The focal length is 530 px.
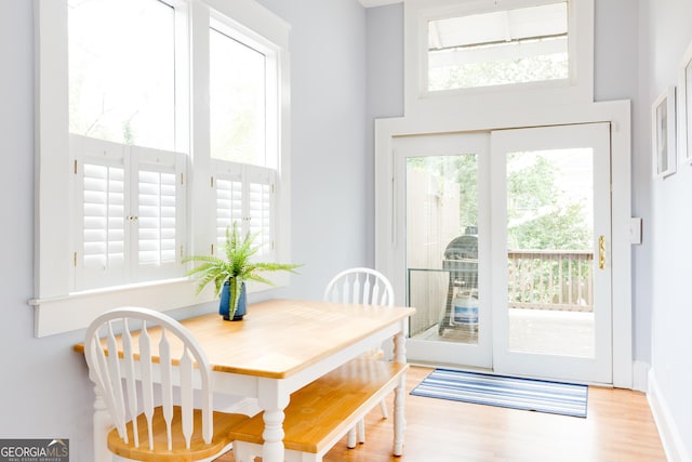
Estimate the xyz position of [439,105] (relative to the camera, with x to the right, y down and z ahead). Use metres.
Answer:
(0.72, -0.97, 4.07)

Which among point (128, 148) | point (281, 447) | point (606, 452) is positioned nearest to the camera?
point (281, 447)

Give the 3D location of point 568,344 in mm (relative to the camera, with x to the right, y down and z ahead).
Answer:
(1585, 810, 3773)

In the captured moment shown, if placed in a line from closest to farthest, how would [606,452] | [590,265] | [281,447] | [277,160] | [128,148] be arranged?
1. [281,447]
2. [128,148]
3. [606,452]
4. [277,160]
5. [590,265]

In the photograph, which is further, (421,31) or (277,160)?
(421,31)

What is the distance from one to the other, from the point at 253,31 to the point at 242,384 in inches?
77.0

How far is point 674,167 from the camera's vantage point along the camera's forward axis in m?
2.50

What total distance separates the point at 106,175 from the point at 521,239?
2900 mm

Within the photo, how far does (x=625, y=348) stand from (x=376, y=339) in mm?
2219

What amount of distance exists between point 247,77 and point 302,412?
73.4 inches

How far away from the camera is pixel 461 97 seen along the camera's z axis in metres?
4.01

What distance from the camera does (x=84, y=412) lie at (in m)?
1.93

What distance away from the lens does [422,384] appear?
3.66m

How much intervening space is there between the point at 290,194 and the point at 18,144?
1.67m

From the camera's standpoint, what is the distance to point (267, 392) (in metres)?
1.59

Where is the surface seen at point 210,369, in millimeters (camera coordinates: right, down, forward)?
(-407, 416, 1588)

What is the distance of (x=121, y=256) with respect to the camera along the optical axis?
2.09 m

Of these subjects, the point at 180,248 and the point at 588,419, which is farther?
the point at 588,419

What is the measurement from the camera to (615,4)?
361 centimetres

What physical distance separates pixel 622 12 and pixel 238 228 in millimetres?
2973

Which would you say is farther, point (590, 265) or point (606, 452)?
point (590, 265)

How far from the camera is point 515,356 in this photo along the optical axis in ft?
12.8

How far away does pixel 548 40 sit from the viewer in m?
3.84
